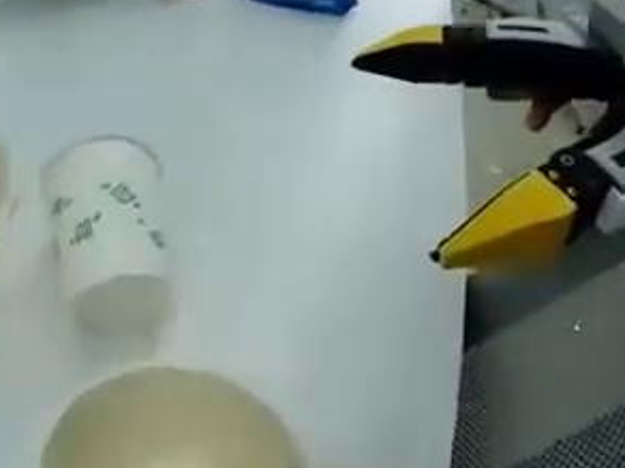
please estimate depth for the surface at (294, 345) The surface at (294, 345) appears at a camera distance of 23.8 cm.
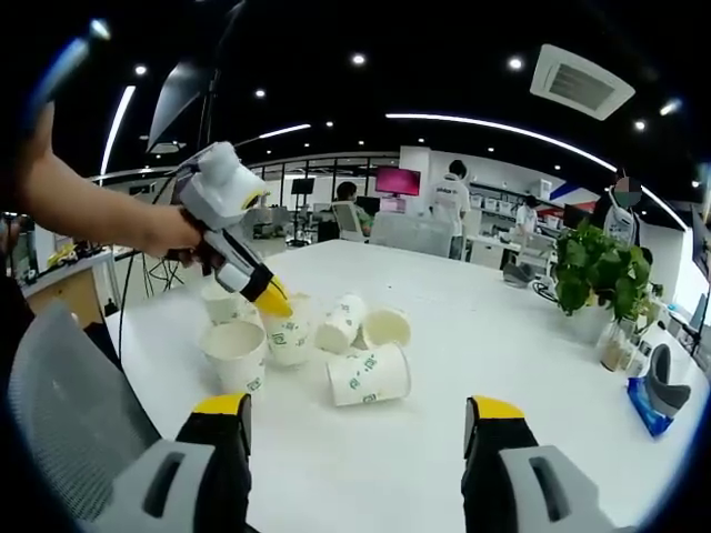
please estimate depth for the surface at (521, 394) The surface at (521, 394) appears at a camera distance of 25.6 cm.
